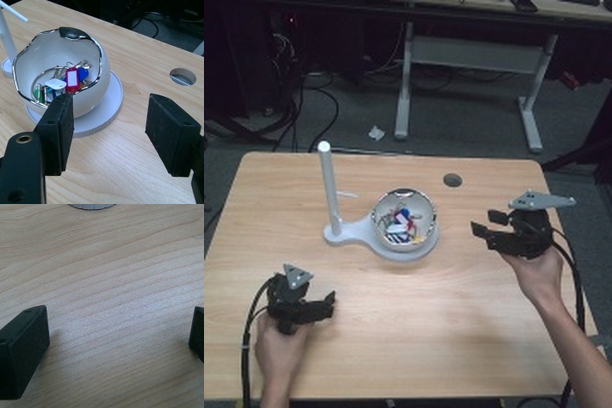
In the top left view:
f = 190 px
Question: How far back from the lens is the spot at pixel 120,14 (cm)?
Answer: 159.9 cm from the camera.

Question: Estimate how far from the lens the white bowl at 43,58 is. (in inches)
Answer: About 11.8 in from the camera.

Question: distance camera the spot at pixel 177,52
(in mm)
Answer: That's 412 mm.

